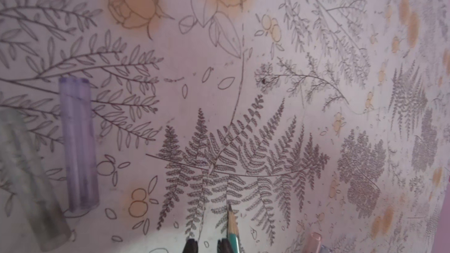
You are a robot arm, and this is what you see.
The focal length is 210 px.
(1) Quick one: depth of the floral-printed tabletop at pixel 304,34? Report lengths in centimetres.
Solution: About 14.1 cm
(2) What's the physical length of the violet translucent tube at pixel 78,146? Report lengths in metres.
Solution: About 0.049 m
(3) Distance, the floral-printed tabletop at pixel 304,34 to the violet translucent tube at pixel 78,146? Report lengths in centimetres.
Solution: About 14.8 cm
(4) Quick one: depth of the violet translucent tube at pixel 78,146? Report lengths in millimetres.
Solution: About 78 mm
